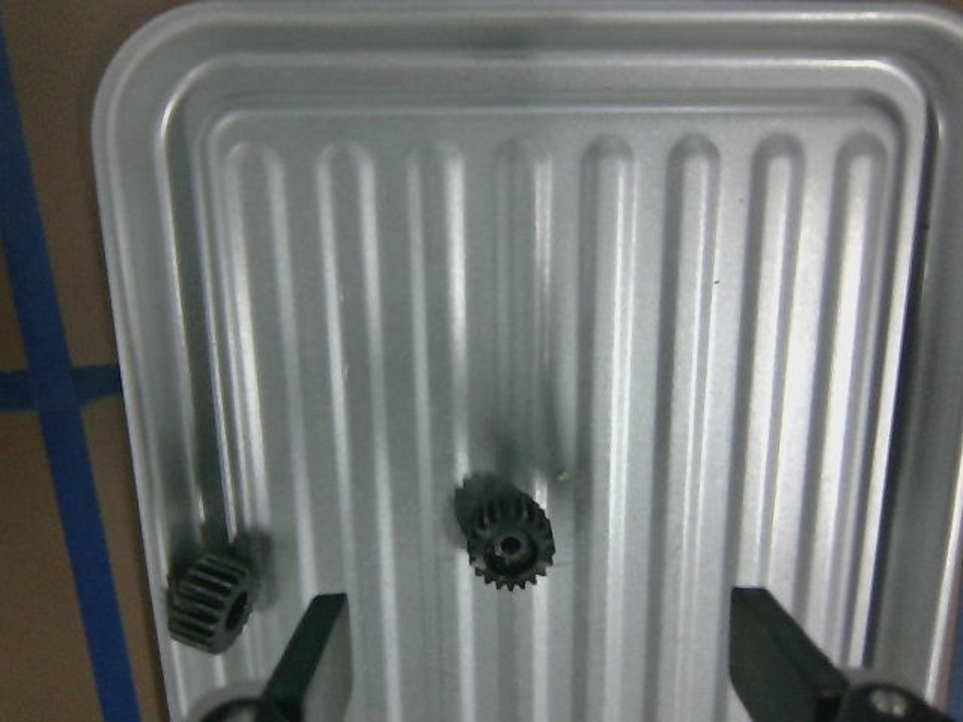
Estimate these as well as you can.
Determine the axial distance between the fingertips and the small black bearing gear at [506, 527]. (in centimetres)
1.2 centimetres
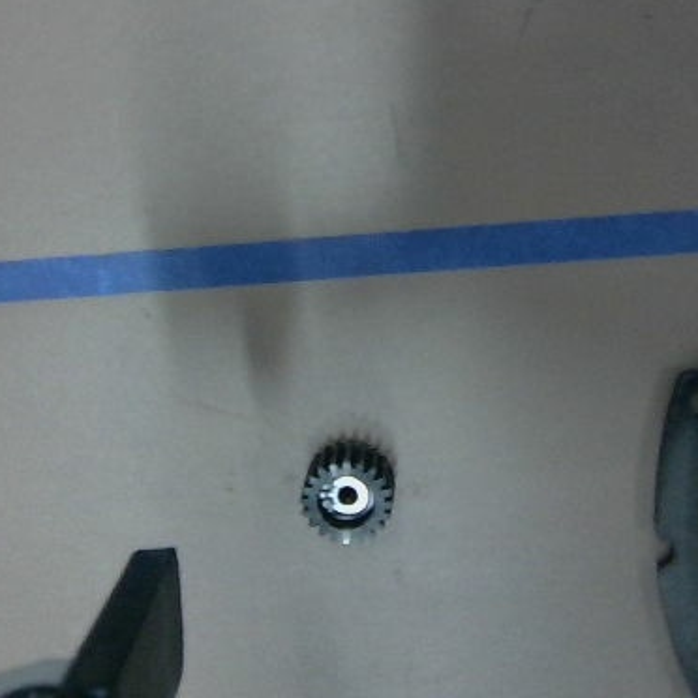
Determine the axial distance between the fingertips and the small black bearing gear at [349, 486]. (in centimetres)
4.3 centimetres
